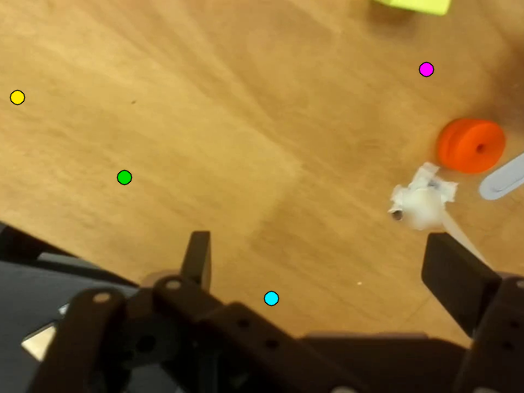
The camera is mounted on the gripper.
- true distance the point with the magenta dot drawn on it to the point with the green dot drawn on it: 20.8 cm
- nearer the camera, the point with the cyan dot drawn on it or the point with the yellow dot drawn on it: The point with the yellow dot drawn on it
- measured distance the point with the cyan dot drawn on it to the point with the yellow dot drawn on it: 22.1 cm
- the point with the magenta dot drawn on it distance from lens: 26.8 cm
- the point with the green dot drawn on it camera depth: 25.5 cm
